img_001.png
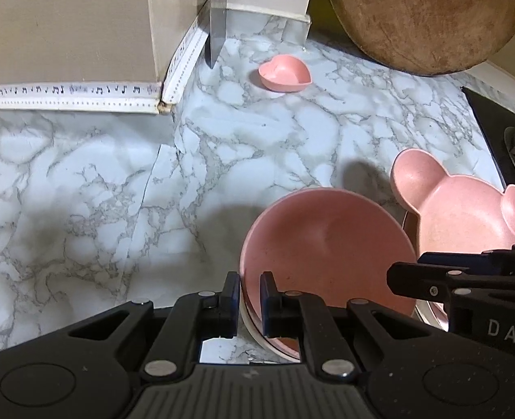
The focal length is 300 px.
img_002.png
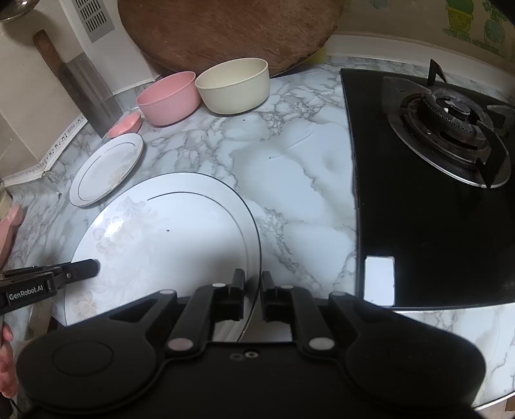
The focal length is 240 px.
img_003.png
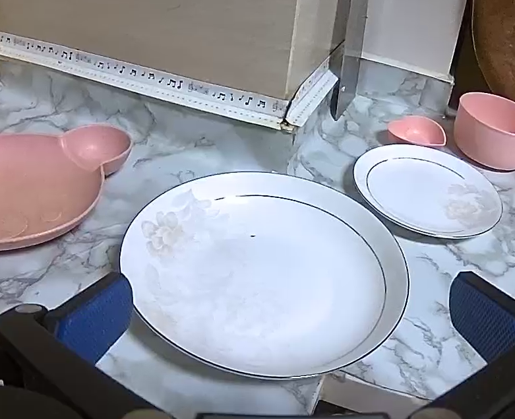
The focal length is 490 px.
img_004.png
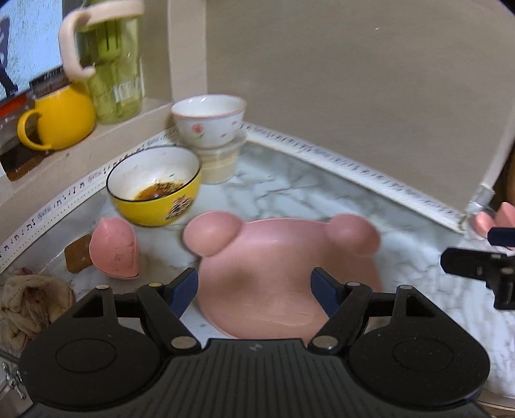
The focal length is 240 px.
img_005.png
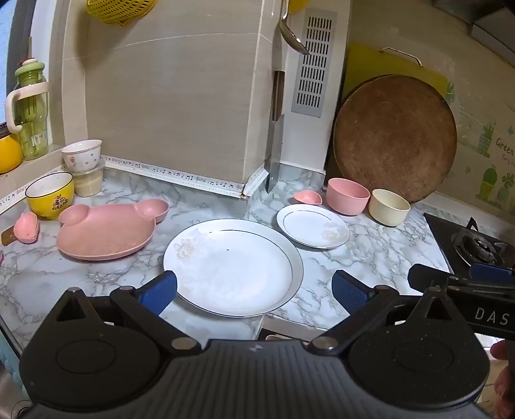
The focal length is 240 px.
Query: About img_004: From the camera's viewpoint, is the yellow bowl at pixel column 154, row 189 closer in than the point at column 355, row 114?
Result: No.
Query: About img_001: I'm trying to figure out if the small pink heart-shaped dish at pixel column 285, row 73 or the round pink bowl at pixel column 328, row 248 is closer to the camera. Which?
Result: round pink bowl
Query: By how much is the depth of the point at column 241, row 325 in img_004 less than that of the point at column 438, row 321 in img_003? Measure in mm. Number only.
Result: 140
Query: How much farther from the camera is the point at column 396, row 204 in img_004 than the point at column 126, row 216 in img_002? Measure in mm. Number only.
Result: 98
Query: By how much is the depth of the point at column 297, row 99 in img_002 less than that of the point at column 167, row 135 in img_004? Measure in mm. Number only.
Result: 51
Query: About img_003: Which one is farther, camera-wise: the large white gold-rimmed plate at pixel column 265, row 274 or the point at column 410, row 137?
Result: point at column 410, row 137
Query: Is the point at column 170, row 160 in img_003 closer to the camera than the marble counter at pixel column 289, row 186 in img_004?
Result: No.
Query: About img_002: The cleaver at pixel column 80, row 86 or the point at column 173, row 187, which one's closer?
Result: point at column 173, row 187
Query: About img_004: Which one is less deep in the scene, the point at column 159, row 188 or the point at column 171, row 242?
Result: point at column 171, row 242
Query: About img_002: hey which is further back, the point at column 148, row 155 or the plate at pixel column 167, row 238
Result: point at column 148, row 155
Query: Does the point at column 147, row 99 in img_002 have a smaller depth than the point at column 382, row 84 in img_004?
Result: No.
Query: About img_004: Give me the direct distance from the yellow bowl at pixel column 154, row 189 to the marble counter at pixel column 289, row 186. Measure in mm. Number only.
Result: 214
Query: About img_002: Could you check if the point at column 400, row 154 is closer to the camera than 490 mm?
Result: Yes.
